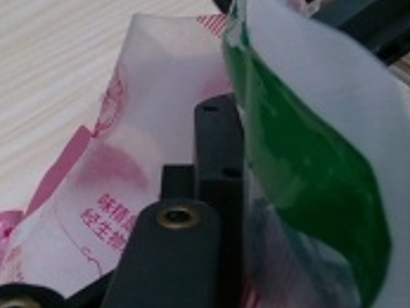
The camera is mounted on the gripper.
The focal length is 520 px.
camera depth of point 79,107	11.7 inches.
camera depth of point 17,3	13.7 inches.
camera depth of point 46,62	12.5 inches.
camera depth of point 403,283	2.1 inches.
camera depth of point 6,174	10.3 inches.
